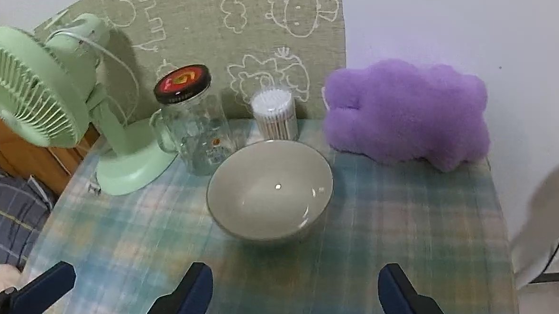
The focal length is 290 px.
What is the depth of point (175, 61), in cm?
40.5
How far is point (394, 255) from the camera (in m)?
0.291
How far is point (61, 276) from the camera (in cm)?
12.7
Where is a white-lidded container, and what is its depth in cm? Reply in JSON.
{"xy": [274, 112], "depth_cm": 35.7}
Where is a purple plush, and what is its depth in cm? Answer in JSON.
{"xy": [390, 111], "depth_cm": 32.4}
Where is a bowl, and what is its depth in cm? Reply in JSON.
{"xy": [274, 187], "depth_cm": 32.5}
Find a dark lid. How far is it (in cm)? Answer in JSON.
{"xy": [184, 83], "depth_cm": 29.8}
